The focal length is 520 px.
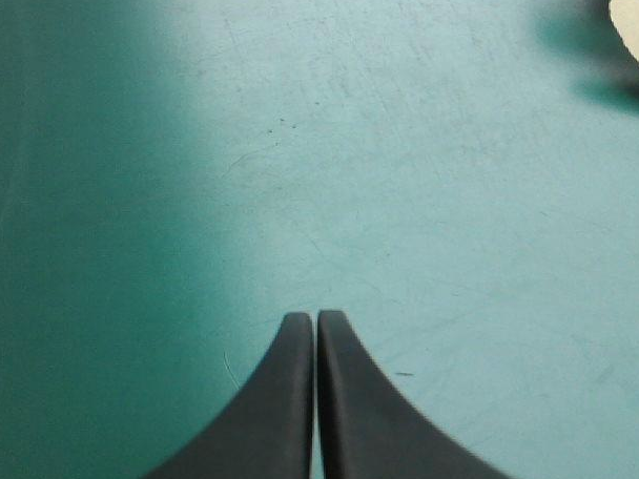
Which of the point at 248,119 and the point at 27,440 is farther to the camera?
the point at 248,119

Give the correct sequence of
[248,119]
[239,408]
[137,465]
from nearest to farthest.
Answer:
[239,408] → [137,465] → [248,119]

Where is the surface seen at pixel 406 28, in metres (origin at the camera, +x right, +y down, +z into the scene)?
(0.070, -0.171, 0.417)

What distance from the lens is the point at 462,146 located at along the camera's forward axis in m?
0.348

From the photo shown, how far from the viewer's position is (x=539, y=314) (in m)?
0.283

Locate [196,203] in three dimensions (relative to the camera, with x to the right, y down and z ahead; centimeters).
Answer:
(-7.6, -2.2, 31.8)

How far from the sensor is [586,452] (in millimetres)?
247

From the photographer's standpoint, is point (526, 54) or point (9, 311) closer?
point (9, 311)

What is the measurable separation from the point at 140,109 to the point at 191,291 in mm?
151

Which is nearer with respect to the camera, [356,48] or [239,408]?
[239,408]

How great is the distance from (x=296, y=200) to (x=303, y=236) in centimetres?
2.8

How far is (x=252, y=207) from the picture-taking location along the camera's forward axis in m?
0.318

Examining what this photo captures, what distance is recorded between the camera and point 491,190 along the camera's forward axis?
32.9 centimetres

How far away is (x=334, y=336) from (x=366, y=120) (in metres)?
0.278

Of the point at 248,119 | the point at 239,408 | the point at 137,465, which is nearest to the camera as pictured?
the point at 239,408

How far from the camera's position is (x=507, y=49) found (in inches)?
15.90

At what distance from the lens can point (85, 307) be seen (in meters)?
0.280

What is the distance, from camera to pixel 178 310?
280 mm

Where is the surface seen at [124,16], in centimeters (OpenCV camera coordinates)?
(-15.9, -18.3, 41.6)

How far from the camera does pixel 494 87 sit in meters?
0.380

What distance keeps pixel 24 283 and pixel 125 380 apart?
8.5 cm

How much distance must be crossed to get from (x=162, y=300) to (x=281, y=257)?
0.226 feet

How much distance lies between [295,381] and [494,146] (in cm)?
30.1
